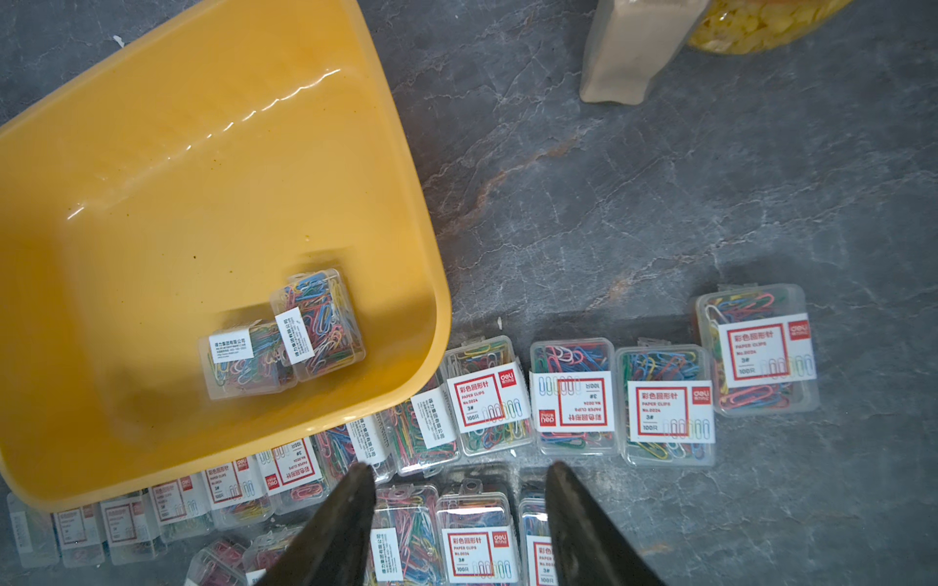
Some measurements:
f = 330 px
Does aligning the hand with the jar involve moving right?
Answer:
yes
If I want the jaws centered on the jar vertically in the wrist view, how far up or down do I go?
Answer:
up by 5 inches
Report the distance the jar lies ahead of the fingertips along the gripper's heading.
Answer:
6 inches
